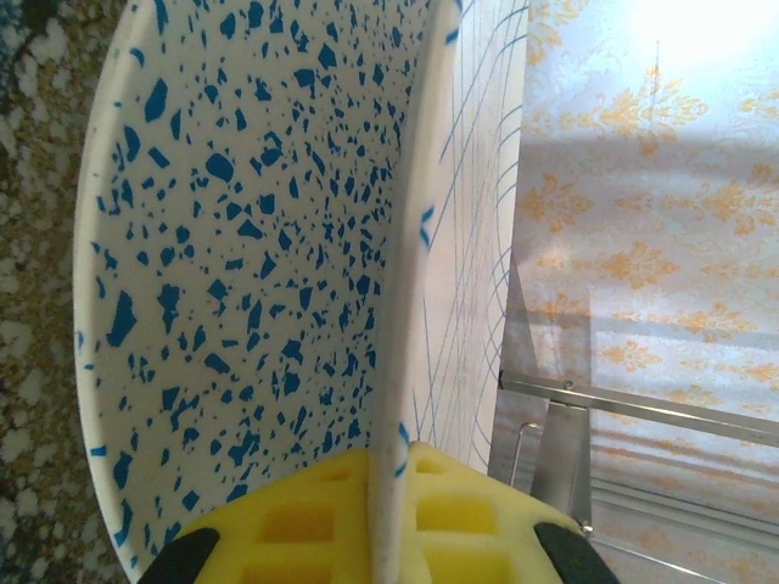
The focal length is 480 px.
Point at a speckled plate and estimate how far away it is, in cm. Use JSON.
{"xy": [241, 264], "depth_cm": 10.3}
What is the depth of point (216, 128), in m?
0.09
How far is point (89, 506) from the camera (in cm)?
9.2
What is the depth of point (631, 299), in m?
0.42
